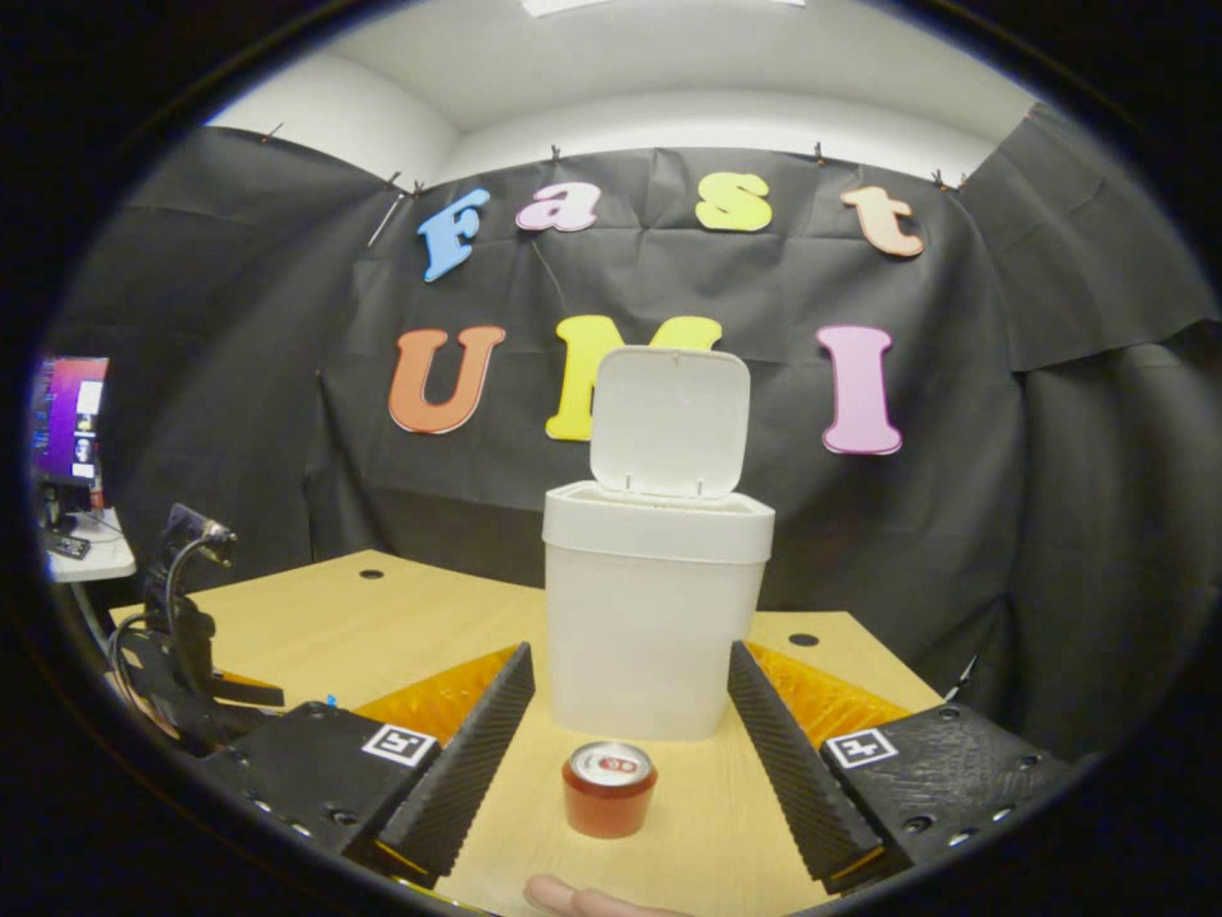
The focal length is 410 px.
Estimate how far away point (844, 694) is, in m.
0.10
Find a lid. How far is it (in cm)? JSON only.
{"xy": [670, 390], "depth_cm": 49.3}
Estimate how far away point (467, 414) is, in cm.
86.0
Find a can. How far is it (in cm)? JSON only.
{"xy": [609, 772], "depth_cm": 20.2}
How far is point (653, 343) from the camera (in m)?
0.81
